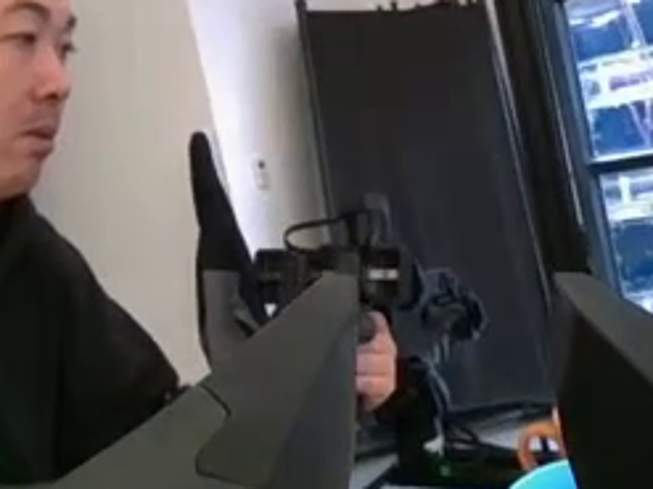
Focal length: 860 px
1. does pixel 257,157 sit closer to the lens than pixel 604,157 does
Yes.
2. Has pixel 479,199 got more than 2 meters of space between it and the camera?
Yes.
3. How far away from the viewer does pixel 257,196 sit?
3.54 meters.
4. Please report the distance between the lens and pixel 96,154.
3.65 meters.
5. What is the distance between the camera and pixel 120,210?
3.62 meters.
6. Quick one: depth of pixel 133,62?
3.51 meters.
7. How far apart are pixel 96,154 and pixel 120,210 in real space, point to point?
0.26 meters.
